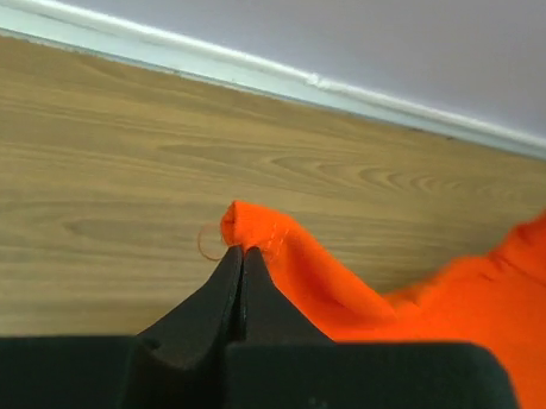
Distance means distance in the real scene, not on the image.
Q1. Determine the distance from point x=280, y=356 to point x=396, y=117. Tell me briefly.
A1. Approximately 0.521 m.

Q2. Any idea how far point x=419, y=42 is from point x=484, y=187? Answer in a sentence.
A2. My estimate is 0.191 m.

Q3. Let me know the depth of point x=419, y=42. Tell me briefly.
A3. Close to 0.442 m.

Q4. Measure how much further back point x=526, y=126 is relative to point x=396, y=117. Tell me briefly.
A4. Just about 0.084 m.

